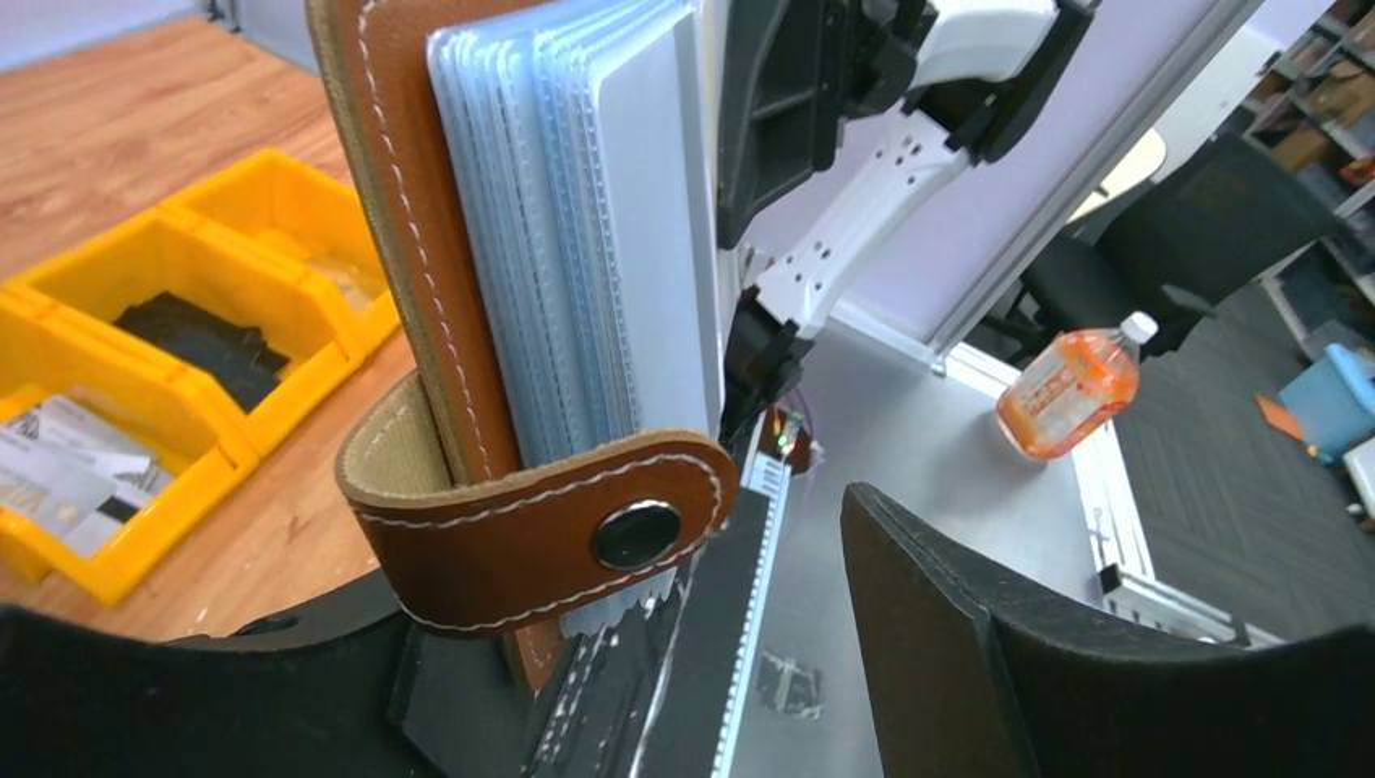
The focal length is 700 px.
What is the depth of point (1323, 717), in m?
0.04
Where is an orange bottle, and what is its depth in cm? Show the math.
Position in the image: (1072, 389)
Edge pixels: (1016, 447), (1147, 316)
Size in pixels = sqrt((1147 - 1016)^2 + (447 - 316)^2) = 185 px
Real size: about 20.4 cm
Distance from the camera = focal length * real size / size in pixels = 700 * 20.4 / 185 = 77.2 cm
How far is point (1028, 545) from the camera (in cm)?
76.2
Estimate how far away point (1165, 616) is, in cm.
75.5
